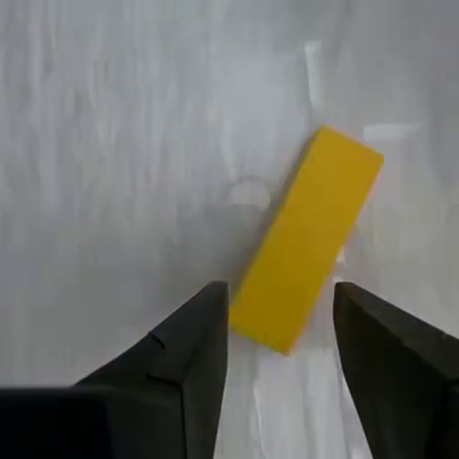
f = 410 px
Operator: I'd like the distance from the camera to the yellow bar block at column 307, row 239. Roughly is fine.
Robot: Approximately 14 centimetres.
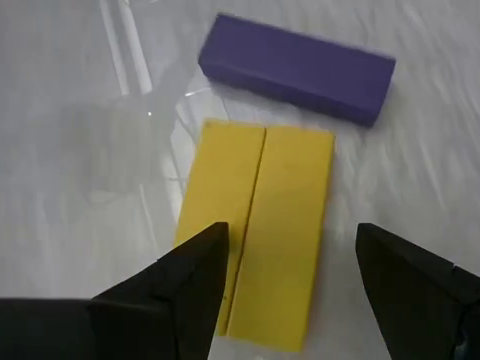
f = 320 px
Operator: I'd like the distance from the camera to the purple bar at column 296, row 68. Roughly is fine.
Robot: Approximately 13 centimetres.
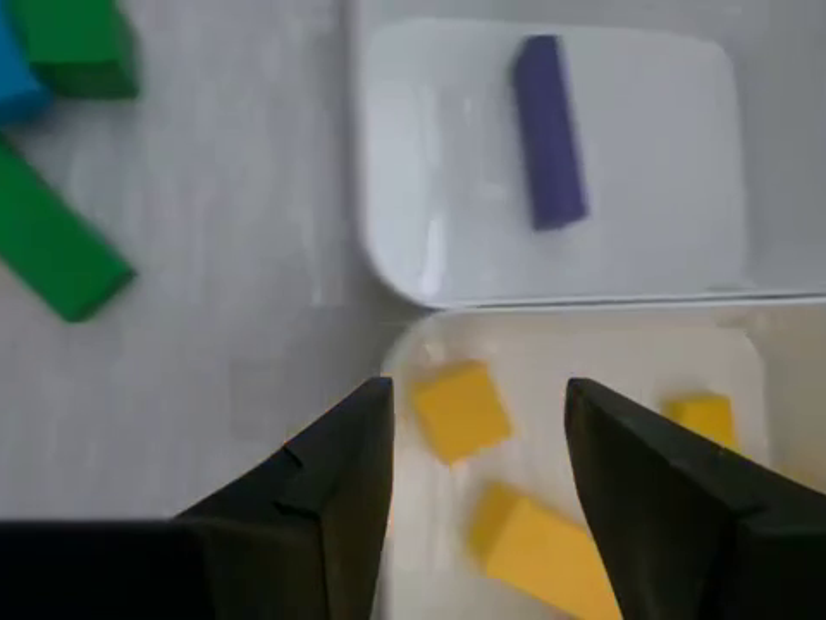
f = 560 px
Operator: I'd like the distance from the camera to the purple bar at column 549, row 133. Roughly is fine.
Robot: Approximately 23 centimetres.
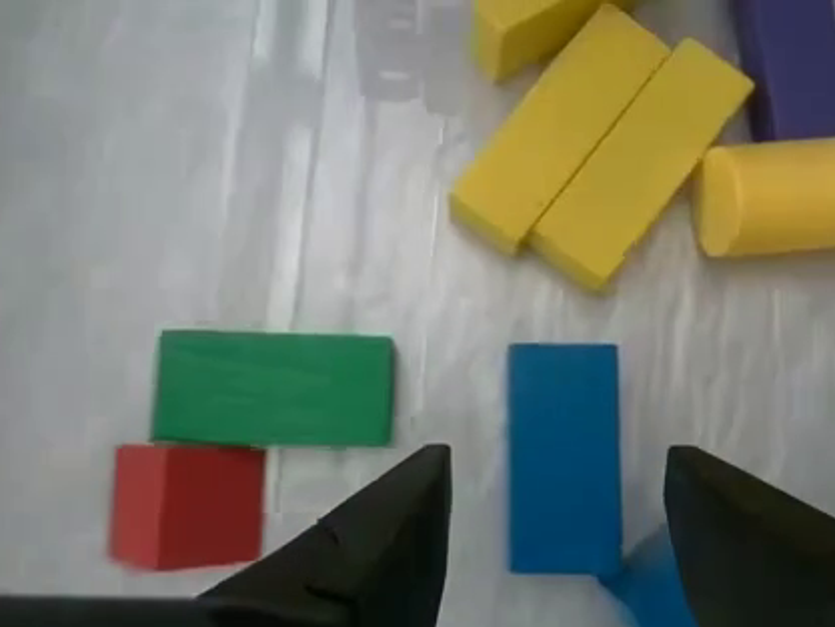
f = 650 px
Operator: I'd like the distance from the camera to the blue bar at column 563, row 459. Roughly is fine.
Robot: Approximately 17 centimetres.
